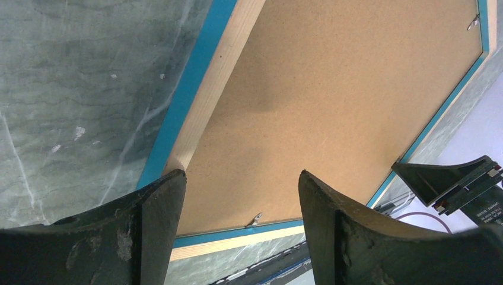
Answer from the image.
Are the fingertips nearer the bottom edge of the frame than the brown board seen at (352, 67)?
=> Yes.
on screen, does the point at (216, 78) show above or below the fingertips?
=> The point at (216, 78) appears above the fingertips in the picture.
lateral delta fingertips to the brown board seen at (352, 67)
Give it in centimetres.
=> 8.9 cm to the right or so.
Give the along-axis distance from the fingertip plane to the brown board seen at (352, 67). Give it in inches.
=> The brown board seen at (352, 67): 4.0 in.
